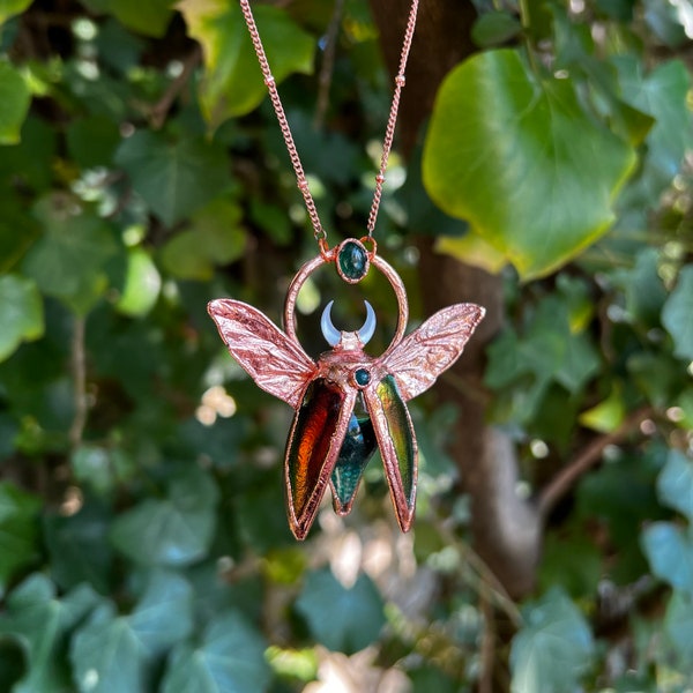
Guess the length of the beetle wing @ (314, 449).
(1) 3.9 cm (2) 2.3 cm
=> (1) 3.9 cm
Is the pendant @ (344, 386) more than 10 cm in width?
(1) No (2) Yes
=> (1) No
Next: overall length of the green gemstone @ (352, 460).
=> 2.4 cm
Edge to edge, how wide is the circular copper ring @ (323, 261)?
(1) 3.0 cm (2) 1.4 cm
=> (1) 3.0 cm
